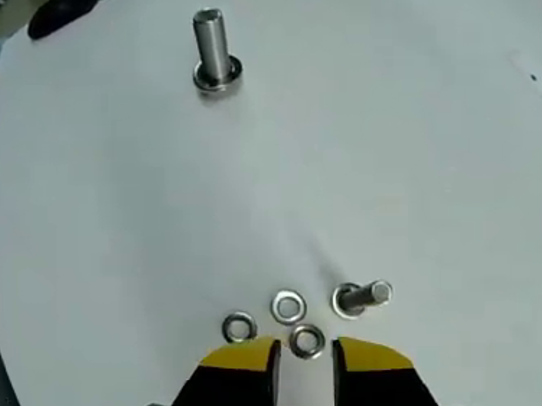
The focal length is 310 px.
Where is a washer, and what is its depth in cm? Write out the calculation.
Position in the image: (286, 294)
Edge pixels: (275, 294), (301, 320)
Apparent span = sqrt((301 - 275)^2 + (320 - 294)^2) = 37 px
True span ≈ 2.0 cm
Distance from the camera = focal length * true span / apparent span = 310 * 2.0 / 37 = 16.8 cm
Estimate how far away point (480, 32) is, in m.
0.279
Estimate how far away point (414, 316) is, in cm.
16.1
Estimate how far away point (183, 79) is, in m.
0.216
